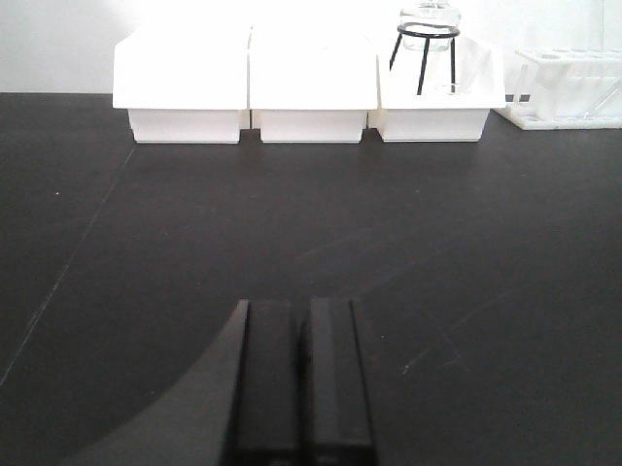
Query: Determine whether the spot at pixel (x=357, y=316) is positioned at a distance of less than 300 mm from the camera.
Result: Yep.
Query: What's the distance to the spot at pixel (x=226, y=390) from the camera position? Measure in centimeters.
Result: 8 cm.
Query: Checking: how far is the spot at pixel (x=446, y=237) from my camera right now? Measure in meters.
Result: 0.44 m.
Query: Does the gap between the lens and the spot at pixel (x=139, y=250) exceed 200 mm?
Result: Yep.
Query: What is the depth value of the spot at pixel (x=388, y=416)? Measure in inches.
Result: 3 in.
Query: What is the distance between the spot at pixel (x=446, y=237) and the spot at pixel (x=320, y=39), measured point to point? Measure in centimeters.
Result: 35 cm.
